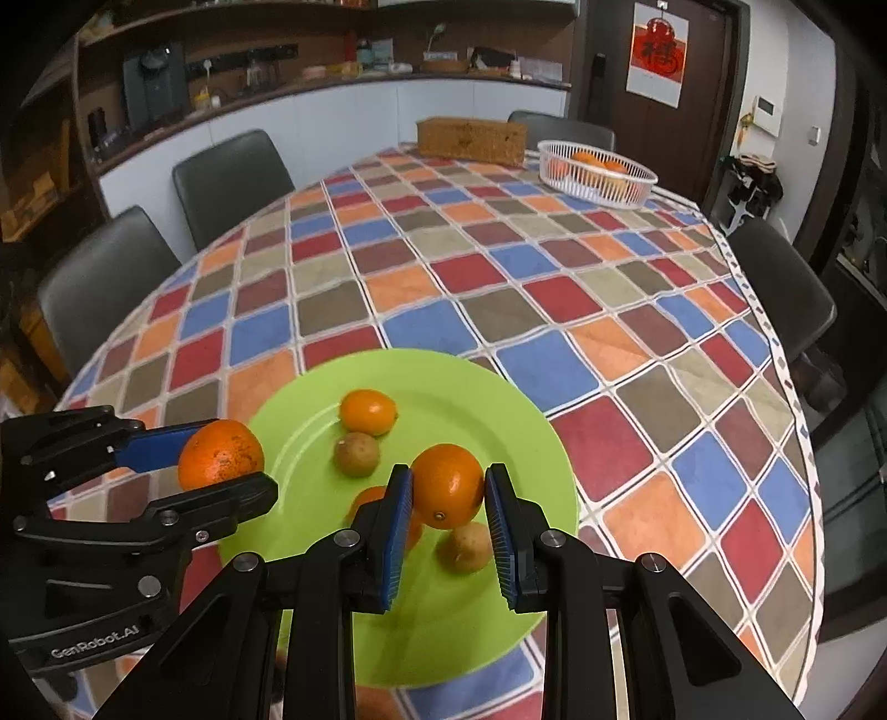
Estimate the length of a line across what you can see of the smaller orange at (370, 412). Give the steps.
Physical size ≈ 3.7 cm
Endpoints: (339, 406), (396, 417)
Size in the image = √((396 - 339)² + (417 - 406)²) = 58 px
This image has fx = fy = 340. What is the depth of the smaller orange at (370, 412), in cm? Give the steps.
Distance = focal length · physical size / size in the image = 340 · 3.7 / 58 = 21.7 cm
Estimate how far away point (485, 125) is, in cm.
61.5
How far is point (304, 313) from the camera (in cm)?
31.2
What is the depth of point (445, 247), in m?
0.393
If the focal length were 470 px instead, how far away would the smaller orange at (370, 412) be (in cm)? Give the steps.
Distance = focal length · physical size / size in the image = 470 · 3.7 / 58 = 30.0 cm
